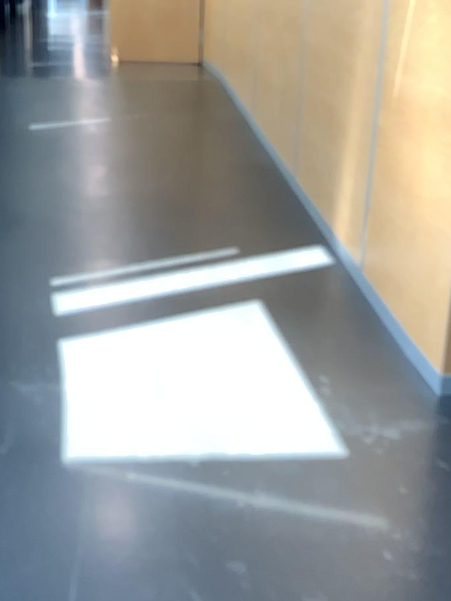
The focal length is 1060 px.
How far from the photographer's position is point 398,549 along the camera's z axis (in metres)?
2.91

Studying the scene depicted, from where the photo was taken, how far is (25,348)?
13.8 feet

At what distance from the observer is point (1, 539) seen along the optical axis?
2851mm

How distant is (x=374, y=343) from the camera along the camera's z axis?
4.46 meters

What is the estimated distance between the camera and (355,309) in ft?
15.8

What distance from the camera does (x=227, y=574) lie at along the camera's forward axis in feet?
9.01

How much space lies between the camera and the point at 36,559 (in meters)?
2.76

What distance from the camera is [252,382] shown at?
400cm
